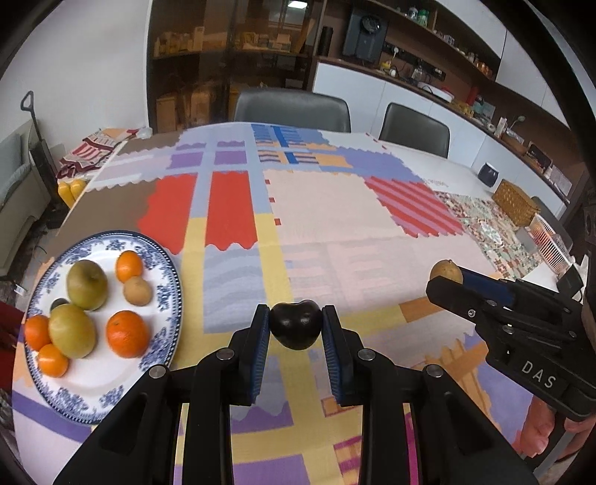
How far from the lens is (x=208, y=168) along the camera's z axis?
359mm

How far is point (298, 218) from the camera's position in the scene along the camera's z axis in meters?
0.299

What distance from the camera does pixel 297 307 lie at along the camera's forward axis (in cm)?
11.5

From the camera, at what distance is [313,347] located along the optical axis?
186 millimetres

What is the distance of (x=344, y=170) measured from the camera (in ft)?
1.396

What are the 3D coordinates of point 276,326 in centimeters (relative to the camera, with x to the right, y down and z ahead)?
(-1.0, 3.6, 11.1)

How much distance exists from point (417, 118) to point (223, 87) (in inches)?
37.28

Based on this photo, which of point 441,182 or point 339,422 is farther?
point 441,182

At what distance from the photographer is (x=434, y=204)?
1.352ft

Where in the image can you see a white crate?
(551, 246)

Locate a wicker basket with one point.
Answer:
[516,200]

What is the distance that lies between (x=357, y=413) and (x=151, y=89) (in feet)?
4.500

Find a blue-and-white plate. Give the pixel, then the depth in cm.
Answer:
(168, 343), 15.2 cm

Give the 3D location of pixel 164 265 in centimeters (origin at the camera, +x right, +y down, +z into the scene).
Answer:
(-13.0, 1.2, 20.1)

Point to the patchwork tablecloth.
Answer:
[335, 216]

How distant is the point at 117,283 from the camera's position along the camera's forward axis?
0.183 m

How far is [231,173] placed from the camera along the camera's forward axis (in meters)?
0.355

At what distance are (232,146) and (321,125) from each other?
0.328 m

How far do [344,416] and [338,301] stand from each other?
0.365 ft

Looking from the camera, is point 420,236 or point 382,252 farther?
point 420,236

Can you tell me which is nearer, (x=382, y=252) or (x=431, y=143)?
(x=382, y=252)
